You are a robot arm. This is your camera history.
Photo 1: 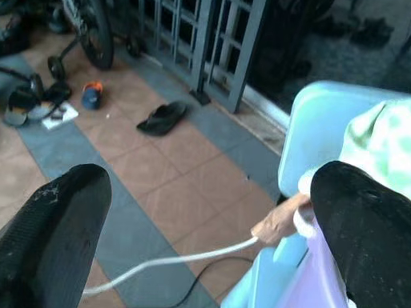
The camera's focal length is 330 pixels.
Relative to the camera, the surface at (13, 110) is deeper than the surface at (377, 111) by 865 millimeters.
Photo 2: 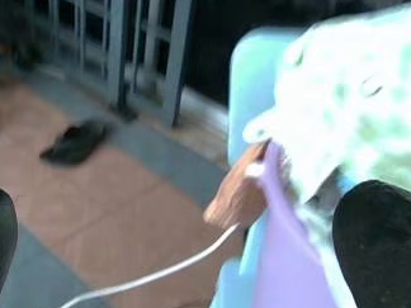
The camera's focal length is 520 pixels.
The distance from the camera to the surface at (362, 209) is 99 millimeters.
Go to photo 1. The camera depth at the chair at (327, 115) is 420 millimeters.
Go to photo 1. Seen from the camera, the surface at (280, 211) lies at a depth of 423 millimeters.
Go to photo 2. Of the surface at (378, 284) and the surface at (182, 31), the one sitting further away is the surface at (182, 31).
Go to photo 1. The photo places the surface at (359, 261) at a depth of 77 millimeters.
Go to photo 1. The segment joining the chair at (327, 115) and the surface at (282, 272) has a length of 329 millimeters.
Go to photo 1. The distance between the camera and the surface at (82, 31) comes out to 1323 millimeters.
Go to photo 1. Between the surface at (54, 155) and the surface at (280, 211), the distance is 911 millimeters.
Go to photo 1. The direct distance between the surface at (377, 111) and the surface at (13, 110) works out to 1227 millimeters.
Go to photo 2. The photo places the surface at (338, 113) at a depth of 415 millimeters.
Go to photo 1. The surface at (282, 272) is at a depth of 607 millimeters.
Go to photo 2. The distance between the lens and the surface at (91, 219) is 1213 millimeters.
